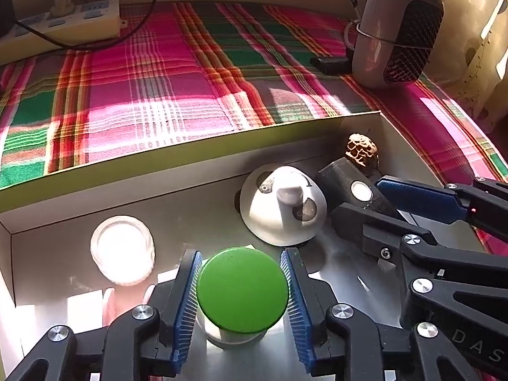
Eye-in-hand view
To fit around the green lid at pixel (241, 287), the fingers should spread 32mm.
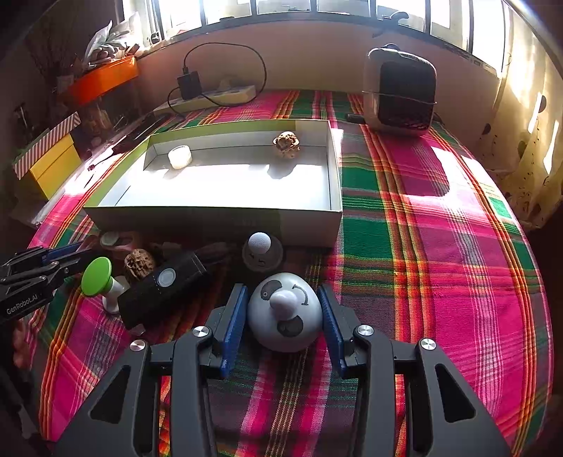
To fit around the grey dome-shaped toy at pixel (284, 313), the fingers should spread 38mm.
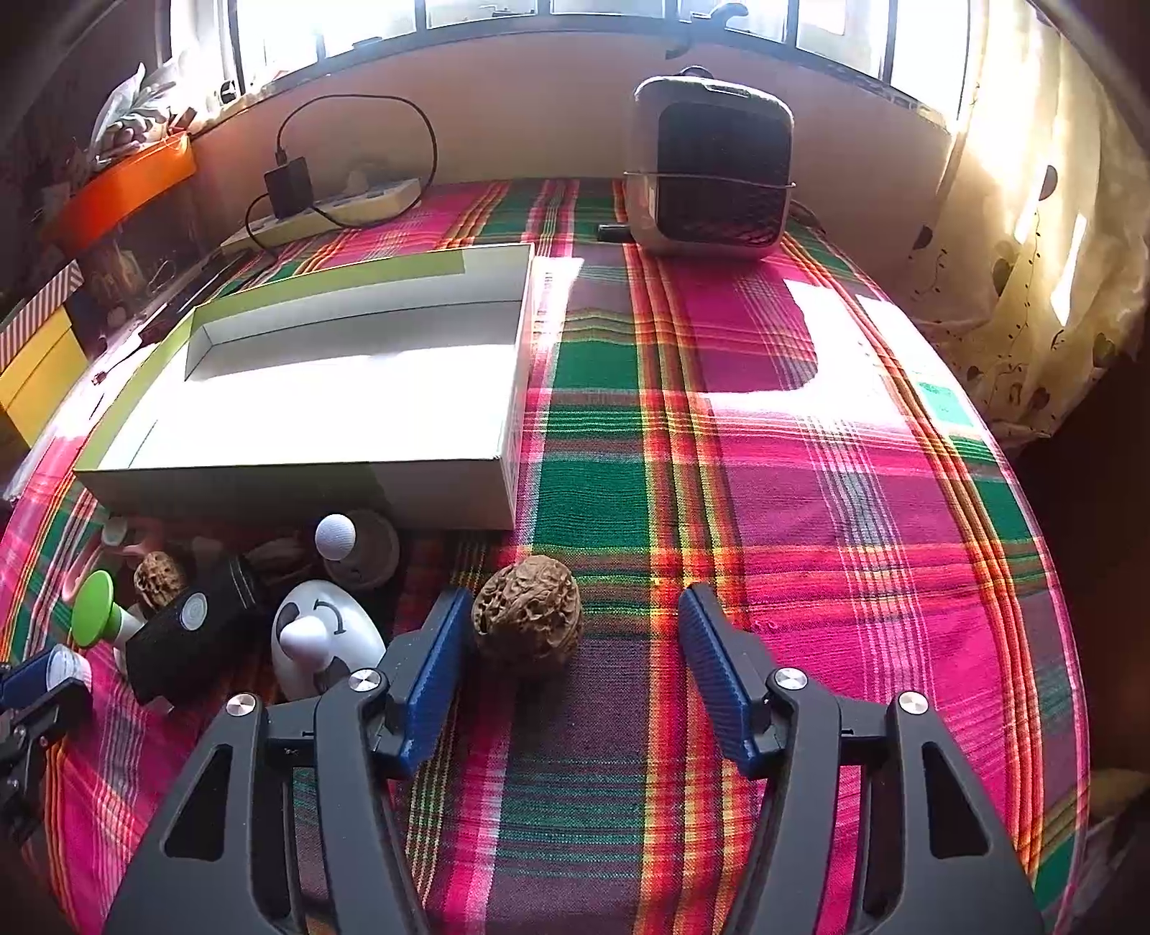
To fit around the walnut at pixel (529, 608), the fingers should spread 27mm.
